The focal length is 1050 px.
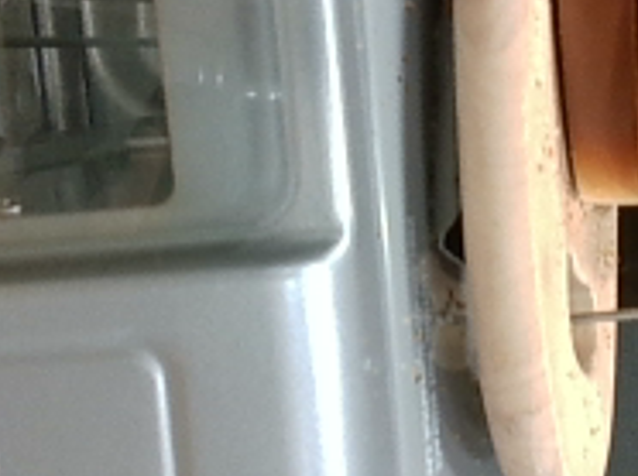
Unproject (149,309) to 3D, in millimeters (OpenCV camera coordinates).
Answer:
(-22, 9, 141)

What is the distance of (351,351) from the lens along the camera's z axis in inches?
5.72

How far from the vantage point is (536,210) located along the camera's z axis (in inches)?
6.04

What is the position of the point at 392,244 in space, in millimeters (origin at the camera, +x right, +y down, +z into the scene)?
(11, 1, 155)

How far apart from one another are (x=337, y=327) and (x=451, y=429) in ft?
0.15

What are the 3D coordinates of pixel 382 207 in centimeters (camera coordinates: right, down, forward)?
(0.9, -0.4, 15.2)

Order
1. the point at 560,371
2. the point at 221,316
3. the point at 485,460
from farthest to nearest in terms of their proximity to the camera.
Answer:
the point at 485,460 → the point at 560,371 → the point at 221,316

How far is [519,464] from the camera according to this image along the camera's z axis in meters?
0.17

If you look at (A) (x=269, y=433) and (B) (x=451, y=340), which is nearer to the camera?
(A) (x=269, y=433)

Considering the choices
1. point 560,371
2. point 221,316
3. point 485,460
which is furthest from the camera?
point 485,460

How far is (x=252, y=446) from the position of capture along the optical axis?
0.14 metres

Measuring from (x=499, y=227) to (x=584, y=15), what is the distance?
0.136 ft

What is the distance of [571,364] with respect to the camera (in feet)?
0.57

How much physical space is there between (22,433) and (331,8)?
0.07 metres

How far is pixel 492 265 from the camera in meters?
0.15

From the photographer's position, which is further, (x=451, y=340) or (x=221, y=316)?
(x=451, y=340)

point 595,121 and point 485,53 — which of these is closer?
point 485,53

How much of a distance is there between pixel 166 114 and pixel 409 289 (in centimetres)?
4.6

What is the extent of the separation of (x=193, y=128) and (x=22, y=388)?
0.04 metres

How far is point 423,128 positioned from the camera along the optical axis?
166mm

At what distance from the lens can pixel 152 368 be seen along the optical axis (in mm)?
141

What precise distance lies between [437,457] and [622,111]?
0.06m

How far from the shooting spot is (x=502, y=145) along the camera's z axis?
149mm
